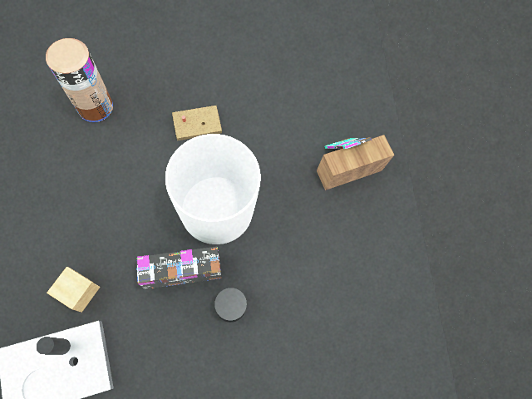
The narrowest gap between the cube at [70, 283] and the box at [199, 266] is 2 in.
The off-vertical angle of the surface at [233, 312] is 90°.
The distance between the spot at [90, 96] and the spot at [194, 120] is 6 in.
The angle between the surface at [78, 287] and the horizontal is 0°.
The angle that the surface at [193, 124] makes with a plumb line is 90°.
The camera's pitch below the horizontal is 70°.
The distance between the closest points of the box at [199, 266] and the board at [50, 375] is 3 in.
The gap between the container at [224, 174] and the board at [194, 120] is 3 in.
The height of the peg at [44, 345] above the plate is 2 in.
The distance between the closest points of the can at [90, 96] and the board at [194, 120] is 4 in.
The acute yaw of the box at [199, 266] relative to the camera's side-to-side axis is 9°.
